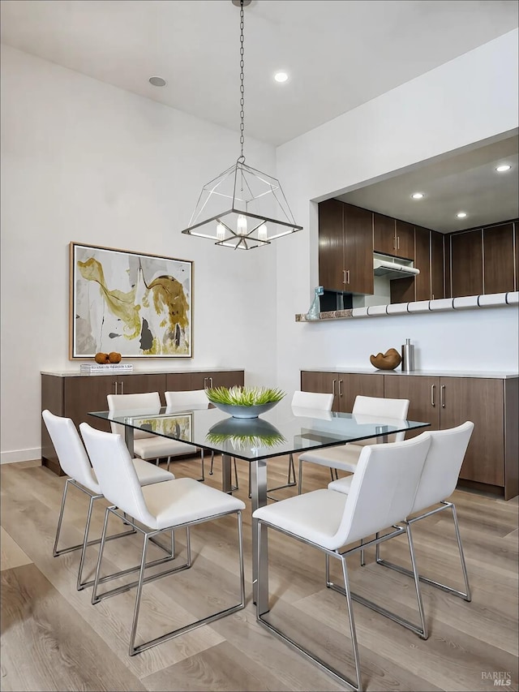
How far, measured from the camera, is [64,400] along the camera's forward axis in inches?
149

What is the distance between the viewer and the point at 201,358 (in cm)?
521

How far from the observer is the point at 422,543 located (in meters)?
2.48

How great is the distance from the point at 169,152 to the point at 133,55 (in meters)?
1.02

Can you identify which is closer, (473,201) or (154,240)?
(154,240)

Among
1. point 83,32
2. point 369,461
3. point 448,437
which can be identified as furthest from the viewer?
point 83,32

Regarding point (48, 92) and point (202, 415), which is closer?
point (202, 415)

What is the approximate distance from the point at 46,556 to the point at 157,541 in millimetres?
542

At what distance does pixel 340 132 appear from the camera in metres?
5.03

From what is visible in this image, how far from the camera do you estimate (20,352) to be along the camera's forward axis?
13.3 feet

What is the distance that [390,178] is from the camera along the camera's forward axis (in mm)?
5305

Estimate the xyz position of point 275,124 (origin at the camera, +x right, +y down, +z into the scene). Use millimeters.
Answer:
(175, -2449, 5328)

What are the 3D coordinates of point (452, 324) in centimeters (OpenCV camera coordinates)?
(166, -19, 416)

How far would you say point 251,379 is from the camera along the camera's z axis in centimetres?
567

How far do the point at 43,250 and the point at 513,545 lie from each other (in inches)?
160

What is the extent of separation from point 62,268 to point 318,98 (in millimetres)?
2956

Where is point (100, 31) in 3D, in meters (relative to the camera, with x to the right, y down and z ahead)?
(-1.25, -2.47, 3.79)

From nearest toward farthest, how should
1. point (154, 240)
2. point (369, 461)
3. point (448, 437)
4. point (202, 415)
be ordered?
1. point (369, 461)
2. point (448, 437)
3. point (202, 415)
4. point (154, 240)

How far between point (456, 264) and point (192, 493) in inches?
261

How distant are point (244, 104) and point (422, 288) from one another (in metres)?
3.70

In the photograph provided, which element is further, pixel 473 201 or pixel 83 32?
pixel 473 201

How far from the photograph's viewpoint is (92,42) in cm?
394

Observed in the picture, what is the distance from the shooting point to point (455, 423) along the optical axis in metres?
3.50
